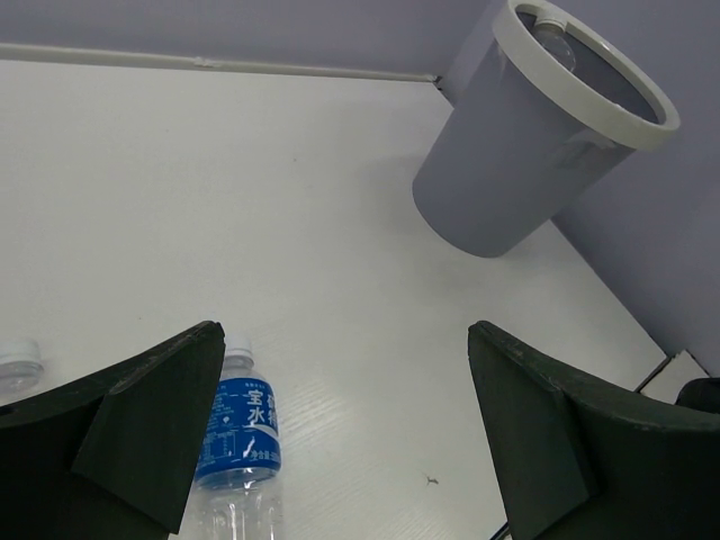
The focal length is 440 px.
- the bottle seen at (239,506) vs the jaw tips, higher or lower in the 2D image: Lower
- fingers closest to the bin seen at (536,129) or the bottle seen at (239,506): The bottle
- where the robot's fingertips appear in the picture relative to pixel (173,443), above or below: Above
